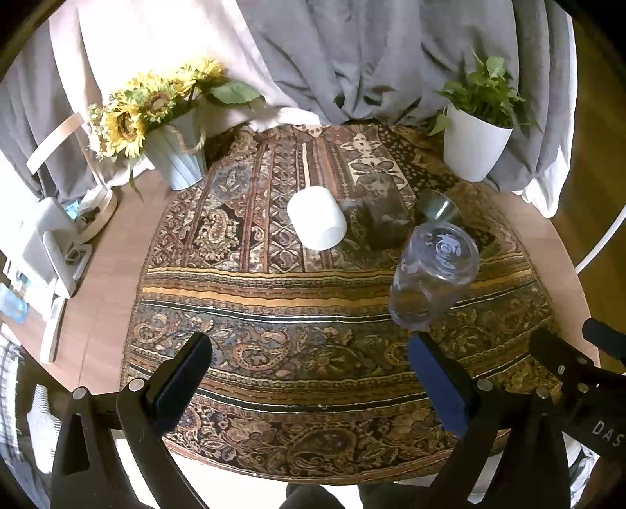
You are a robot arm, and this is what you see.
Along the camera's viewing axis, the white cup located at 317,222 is 0.287 meters out.
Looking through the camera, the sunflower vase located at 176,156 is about 0.375 meters away.
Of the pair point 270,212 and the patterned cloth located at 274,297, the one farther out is point 270,212.
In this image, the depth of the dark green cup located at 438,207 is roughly 0.290 meters.
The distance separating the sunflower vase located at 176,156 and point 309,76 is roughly 0.308 meters.
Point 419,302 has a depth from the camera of 0.191 meters.
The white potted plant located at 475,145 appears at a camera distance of 0.326 meters.
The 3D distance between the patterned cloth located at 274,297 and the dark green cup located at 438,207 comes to 0.250 meters.
